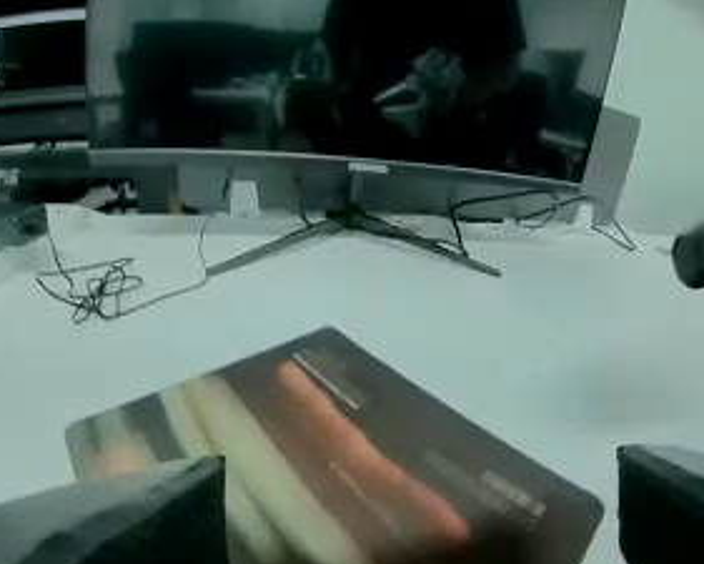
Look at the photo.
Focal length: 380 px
The actual distance between the spot at (407,269) and the wide monitor at (354,16) is close to 28.5 cm.
The actual distance between the spot at (517,399) and the spot at (276,459) is close to 16.6 cm.
The depth of the spot at (517,399) is 24.6 cm.
